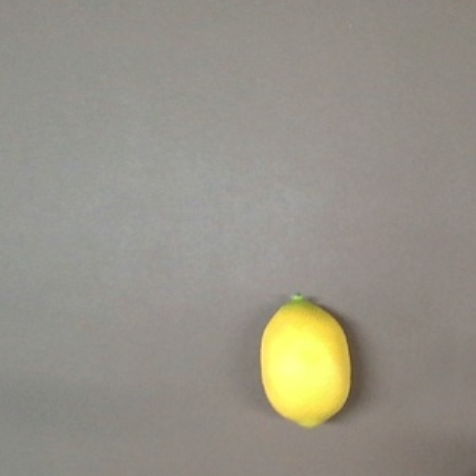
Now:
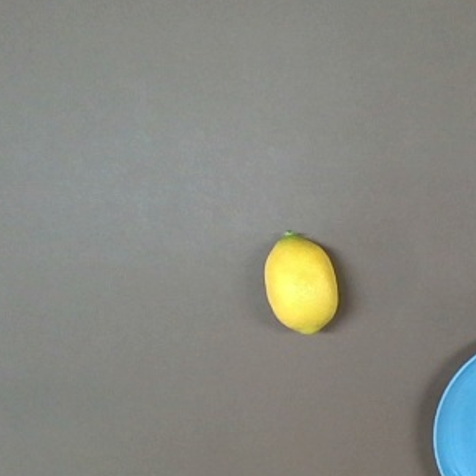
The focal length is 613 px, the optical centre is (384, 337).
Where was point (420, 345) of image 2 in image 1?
[450, 449]
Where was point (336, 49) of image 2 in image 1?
[379, 78]
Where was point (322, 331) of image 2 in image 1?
[327, 424]
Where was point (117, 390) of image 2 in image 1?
[67, 469]
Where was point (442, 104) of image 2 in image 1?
out of view
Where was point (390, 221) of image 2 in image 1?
[426, 292]
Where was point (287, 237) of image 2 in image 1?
[294, 302]
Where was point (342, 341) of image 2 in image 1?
[352, 437]
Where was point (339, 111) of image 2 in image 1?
[376, 152]
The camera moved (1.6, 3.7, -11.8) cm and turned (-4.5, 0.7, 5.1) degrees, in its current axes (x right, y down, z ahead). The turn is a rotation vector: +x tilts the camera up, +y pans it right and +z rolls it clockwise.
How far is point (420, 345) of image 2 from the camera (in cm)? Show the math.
Same point in image 1: (450, 449)
Lens distortion: small
Corrected for the turn = (450, 449) rotated by (4.5, -0.7, -5.1) degrees = (449, 394)
Disparity in y = 394 - 345 = 49 px
Pixels from centre = 394 - 337 = 57 px
Depth = (focal length * move down - pixels from centre * move ahead) / disparity = (613 * 3.7 - 57 * (-11.8)) / 49 = (2268.1 - (-672.6)) / 49 = 2940.7 / 49 = 60.0 cm
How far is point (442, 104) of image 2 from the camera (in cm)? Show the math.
Same point in image 1: out of view, so can't triangulate
Depth by eye ~ 55.5 cm
